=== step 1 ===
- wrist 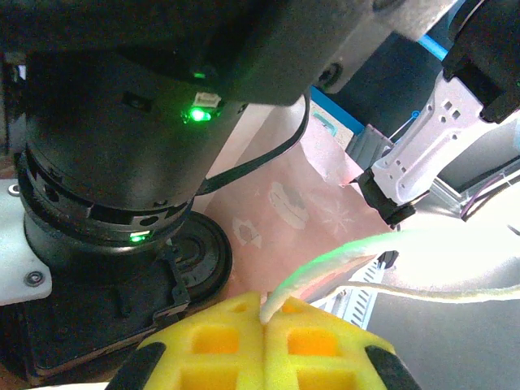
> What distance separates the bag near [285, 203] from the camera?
The camera is 23.9 cm from the bag near [285, 203].
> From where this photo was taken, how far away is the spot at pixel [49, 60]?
Somewhere near 6.7 cm.
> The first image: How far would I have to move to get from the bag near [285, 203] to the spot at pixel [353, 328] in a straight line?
Approximately 17.1 cm.
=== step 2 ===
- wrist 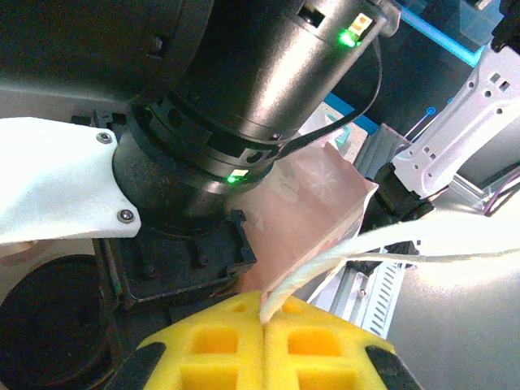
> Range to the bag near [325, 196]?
Approximately 22.6 cm.
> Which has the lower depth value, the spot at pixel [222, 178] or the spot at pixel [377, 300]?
The spot at pixel [222, 178] is closest.
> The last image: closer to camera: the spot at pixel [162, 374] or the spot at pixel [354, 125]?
The spot at pixel [162, 374], it seems.
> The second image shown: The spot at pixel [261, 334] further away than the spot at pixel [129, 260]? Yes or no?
No.
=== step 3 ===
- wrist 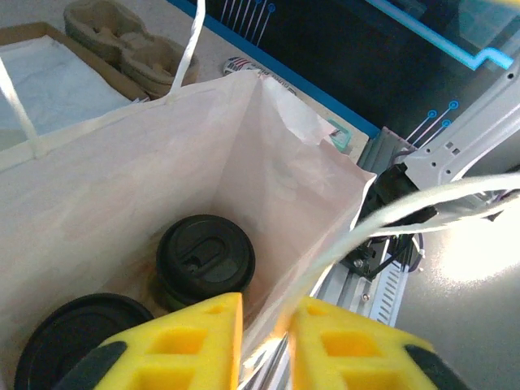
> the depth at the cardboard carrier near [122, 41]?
The cardboard carrier near [122, 41] sits about 49.3 cm away.
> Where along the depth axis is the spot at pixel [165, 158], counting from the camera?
Around 22.1 cm.
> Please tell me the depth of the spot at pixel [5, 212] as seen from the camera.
Around 13.9 cm.
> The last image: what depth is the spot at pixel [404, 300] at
Roughly 48.4 cm.
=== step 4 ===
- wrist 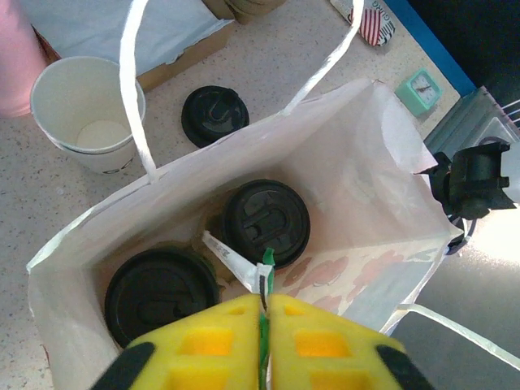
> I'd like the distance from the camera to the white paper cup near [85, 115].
The depth is 33.9 cm.
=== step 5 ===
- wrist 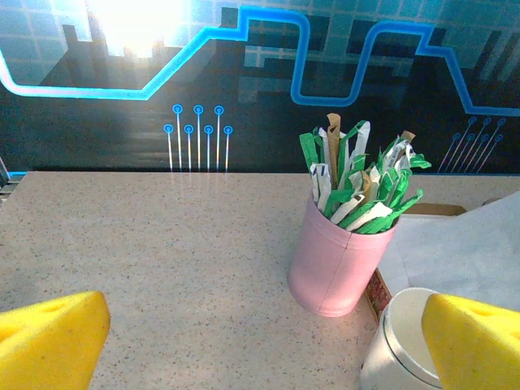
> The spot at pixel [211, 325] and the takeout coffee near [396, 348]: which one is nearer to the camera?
I'd say the takeout coffee near [396, 348].
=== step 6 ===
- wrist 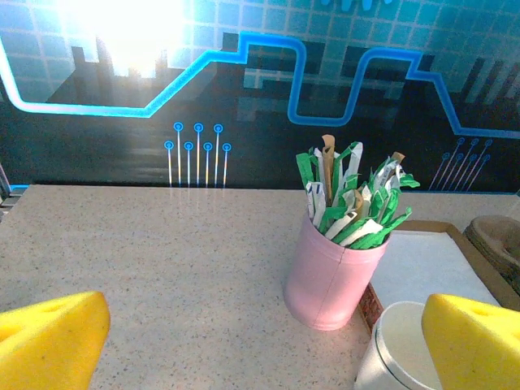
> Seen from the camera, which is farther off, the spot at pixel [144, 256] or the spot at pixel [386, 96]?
the spot at pixel [386, 96]
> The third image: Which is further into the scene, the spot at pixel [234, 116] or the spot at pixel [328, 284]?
the spot at pixel [328, 284]
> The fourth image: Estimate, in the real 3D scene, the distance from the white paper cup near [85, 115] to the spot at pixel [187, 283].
Just about 22.6 cm.
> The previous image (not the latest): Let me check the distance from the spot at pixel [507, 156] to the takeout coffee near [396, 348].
Roughly 71.6 cm.
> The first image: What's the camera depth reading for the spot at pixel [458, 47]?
About 23.7 cm.
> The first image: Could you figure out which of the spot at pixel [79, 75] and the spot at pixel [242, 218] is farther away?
Looks like the spot at pixel [242, 218].
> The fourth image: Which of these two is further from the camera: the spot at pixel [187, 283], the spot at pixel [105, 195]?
It's the spot at pixel [105, 195].
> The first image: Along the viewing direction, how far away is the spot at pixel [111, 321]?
12.9 cm, roughly.
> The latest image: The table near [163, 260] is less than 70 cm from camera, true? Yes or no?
Yes.
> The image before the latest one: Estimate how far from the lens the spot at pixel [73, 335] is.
Approximately 7.9 cm.
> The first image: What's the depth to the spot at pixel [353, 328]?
Estimated at 6.9 cm.
